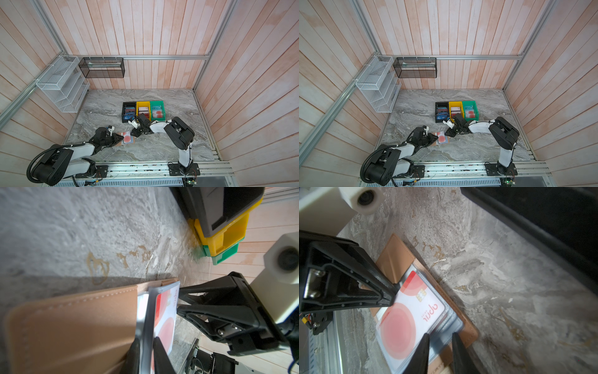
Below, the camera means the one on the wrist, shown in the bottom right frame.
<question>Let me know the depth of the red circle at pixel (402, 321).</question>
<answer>11.0 centimeters.</answer>
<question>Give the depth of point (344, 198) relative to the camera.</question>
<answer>9.7 centimeters.</answer>
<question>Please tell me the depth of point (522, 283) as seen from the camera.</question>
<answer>8.2 centimeters.</answer>
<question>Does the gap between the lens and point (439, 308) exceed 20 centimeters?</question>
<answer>No.</answer>
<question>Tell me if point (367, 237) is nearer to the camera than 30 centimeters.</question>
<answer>Yes.</answer>
